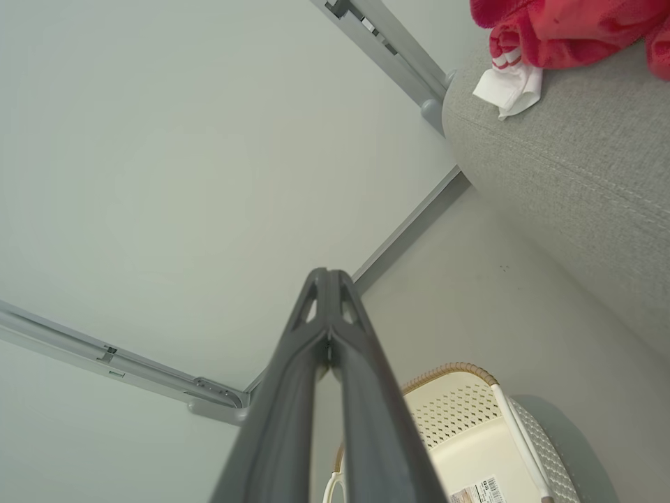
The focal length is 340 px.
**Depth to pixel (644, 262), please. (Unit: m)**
Estimated at 0.207 m.

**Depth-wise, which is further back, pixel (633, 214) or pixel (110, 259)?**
Pixel (110, 259), it's more distant.

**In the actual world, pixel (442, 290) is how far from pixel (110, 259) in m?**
That's roughly 0.779 m.

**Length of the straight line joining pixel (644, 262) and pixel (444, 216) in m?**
It's about 0.662 m.

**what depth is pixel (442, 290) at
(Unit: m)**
I'd say 0.743 m.

